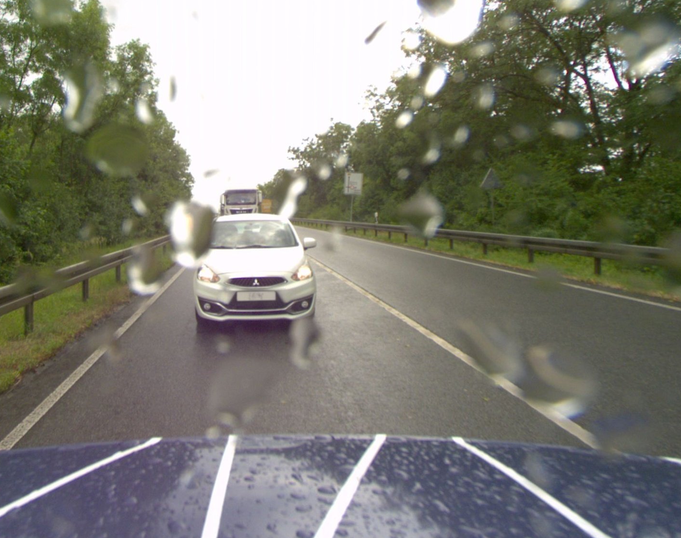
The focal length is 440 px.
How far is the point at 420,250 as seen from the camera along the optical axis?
17.2 metres

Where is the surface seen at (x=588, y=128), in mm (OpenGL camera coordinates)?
(8946, 5428, -18752)

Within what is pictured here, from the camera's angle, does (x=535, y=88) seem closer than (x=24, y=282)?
No

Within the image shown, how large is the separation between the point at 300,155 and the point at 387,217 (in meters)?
31.1

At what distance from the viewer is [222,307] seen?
546 cm

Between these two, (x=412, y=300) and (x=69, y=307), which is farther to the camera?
(x=412, y=300)

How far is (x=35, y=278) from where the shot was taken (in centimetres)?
929

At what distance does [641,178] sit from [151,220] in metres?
23.6

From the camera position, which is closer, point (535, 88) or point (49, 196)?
point (49, 196)

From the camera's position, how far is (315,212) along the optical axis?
168 feet

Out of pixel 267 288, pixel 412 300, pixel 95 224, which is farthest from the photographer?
pixel 95 224

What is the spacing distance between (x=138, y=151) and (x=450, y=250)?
20386mm

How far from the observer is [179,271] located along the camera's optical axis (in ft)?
39.0

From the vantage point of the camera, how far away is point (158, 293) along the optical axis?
28.0 feet

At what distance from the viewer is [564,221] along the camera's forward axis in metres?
14.7

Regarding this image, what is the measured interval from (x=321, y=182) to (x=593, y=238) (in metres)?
45.5

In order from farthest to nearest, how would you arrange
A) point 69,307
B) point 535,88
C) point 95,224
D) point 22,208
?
point 535,88 → point 95,224 → point 22,208 → point 69,307

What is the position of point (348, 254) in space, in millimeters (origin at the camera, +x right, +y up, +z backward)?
(91, 534, -16151)

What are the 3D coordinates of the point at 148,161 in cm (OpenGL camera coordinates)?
(-1353, 748, -2797)

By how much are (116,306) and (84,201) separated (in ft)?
36.5

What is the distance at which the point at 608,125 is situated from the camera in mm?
17059

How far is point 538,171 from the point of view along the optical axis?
1540cm

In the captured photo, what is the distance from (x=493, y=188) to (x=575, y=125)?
344 cm
